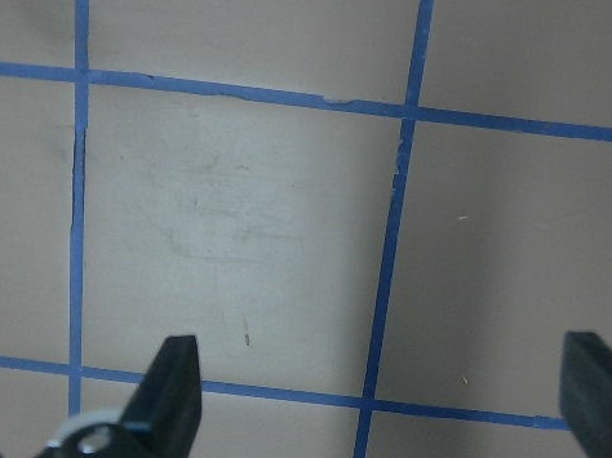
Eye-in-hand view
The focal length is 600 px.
Q: Where along the depth axis is the spot at pixel 44,195, counting from the camera? In millimeters, please. Format: JSON
A: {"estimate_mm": 462}
Q: What's the distance from my viewpoint to the spot at pixel 243,426? In millimeters, please. Format: JSON
A: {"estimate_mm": 506}
Q: Give me the depth of the spot at pixel 207,337. In millimeters, please. Format: JSON
A: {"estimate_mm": 486}
Q: Give me the range from the camera to the spot at pixel 464,452. In millimeters, please. Format: JSON
A: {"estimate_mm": 500}
Q: Find the depth of the spot at pixel 27,314. In millimeters, please. Format: JSON
A: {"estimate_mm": 490}
Q: How much distance separates the camera from the spot at pixel 408,330? In millimeters, please. Format: JSON
A: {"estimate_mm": 473}
Q: The spot at pixel 207,337 is how far from the spot at pixel 243,426? In millimeters, please. Format: JSON
A: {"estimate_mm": 83}
